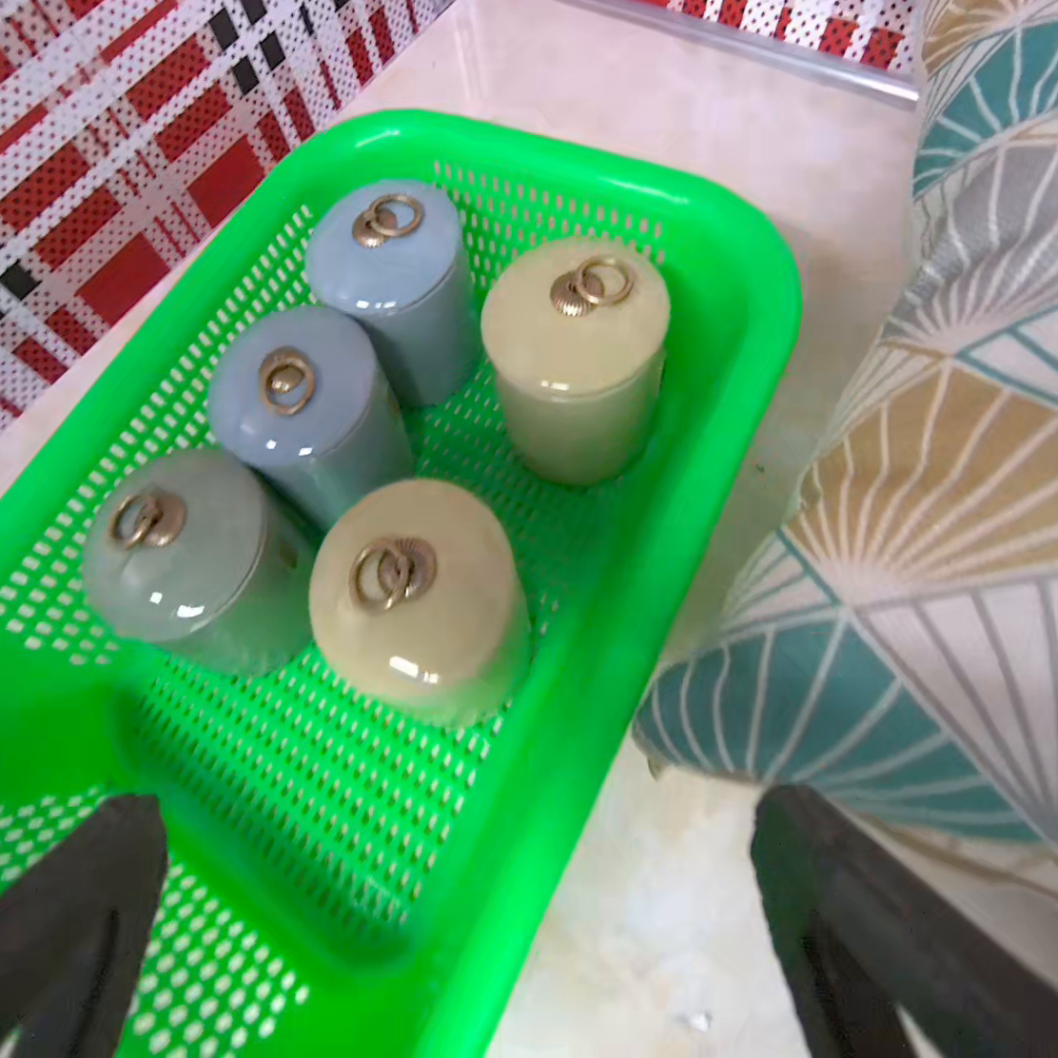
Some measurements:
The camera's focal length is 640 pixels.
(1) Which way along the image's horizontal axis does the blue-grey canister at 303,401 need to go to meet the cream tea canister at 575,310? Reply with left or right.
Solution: right
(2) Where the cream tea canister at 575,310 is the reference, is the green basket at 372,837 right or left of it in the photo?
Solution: left
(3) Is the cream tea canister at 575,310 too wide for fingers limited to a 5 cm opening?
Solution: yep
